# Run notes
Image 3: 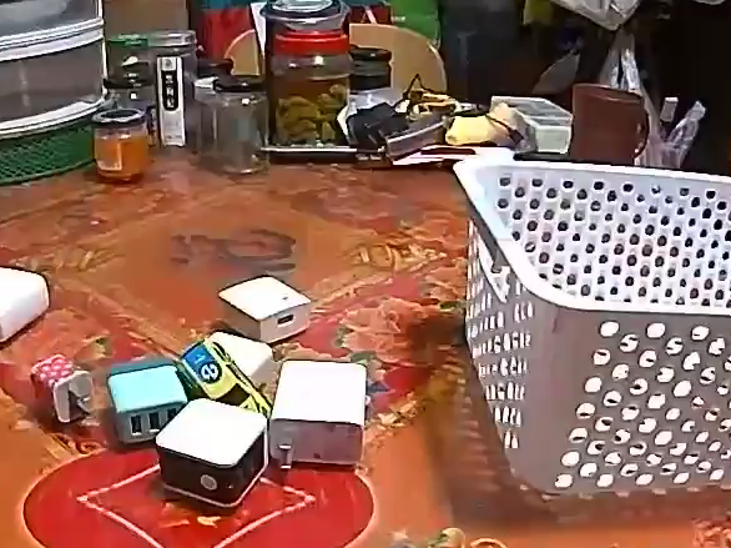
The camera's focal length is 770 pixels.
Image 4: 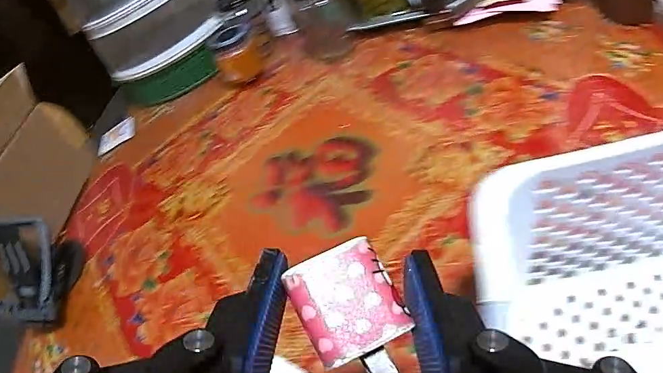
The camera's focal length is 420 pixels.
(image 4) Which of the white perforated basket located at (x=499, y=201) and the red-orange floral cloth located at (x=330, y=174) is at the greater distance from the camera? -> The red-orange floral cloth.
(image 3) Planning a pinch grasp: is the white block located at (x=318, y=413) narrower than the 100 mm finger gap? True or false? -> True.
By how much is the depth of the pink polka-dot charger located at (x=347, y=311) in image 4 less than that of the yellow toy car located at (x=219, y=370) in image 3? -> 326 mm.
